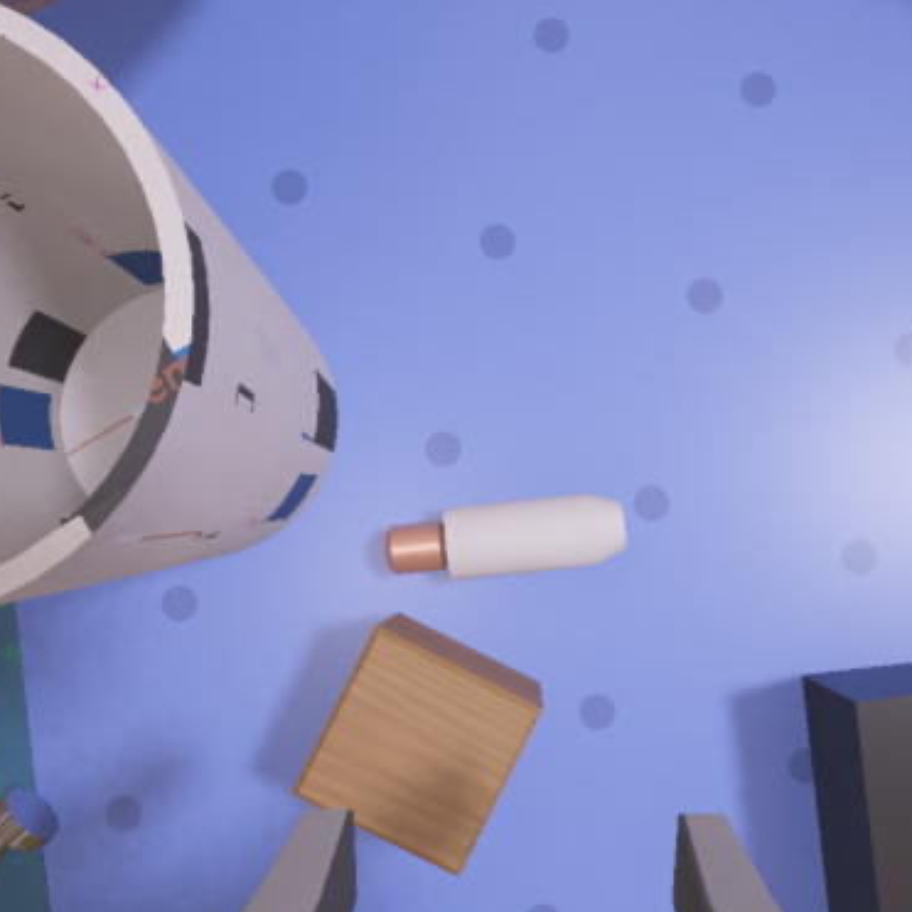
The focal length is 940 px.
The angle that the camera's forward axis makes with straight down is 7°.
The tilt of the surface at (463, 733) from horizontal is 0°.
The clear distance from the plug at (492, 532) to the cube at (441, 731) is 1 cm.
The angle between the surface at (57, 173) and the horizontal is 87°.
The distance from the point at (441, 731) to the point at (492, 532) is 5 cm.
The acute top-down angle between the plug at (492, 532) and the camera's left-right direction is 6°.
